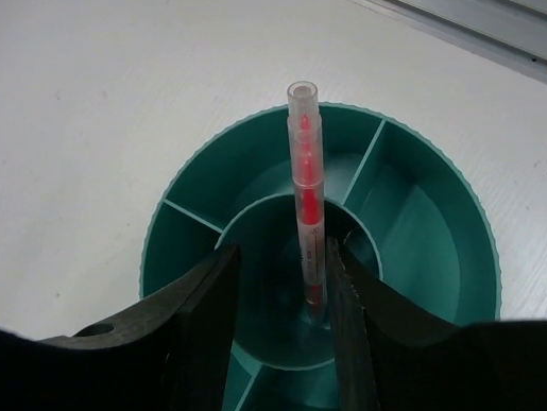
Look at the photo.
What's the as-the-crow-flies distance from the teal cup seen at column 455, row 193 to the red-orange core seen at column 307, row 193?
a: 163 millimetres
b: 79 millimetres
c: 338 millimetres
b
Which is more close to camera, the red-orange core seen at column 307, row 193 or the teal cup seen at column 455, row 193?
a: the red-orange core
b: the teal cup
a
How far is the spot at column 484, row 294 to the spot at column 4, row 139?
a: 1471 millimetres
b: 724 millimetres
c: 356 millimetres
c
